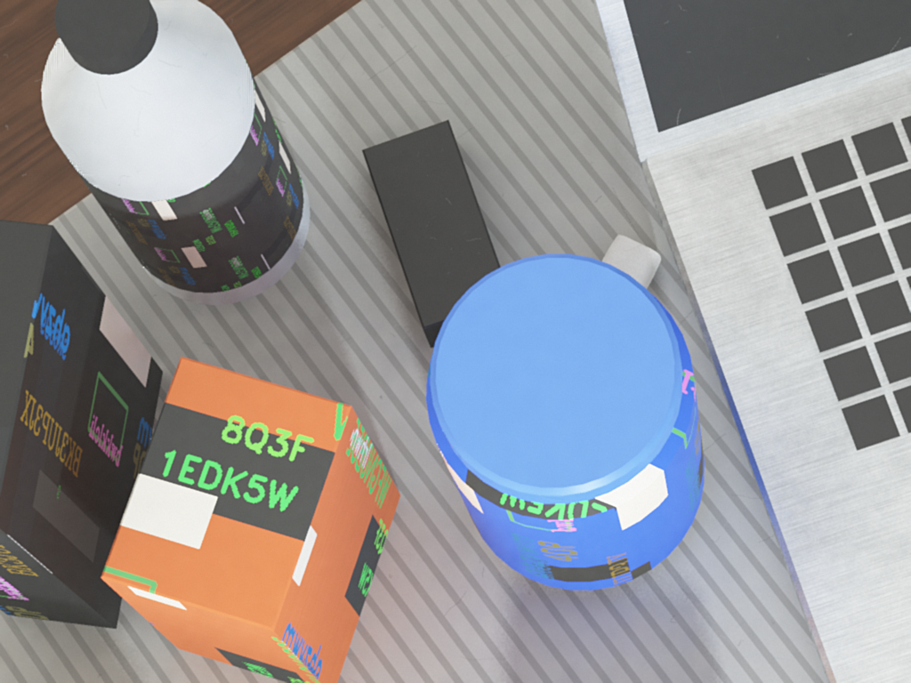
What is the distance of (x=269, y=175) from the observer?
39.38 inches

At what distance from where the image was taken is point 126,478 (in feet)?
3.373

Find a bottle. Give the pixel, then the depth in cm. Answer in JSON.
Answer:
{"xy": [176, 145], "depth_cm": 93.3}

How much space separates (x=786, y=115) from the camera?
3.453 ft

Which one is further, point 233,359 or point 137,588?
point 233,359

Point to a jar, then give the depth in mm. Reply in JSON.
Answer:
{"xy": [568, 421], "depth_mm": 901}

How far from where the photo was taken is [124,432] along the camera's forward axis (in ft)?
3.343

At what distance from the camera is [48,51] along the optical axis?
1932mm

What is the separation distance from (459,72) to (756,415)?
176 millimetres

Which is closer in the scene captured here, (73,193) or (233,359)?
(233,359)

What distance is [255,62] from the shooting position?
75.30 inches

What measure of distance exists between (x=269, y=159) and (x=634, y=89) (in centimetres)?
13.6

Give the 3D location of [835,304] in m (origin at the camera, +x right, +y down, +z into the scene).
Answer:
(0.135, -0.013, 1.029)

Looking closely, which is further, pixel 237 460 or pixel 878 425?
pixel 878 425

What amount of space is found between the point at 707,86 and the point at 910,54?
76mm

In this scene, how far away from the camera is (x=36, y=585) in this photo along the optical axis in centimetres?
97.4

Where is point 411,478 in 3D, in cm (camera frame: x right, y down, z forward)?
(-1.6, 4.9, 104.2)

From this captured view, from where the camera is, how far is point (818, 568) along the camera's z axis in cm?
100.3

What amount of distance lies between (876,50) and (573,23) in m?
0.116
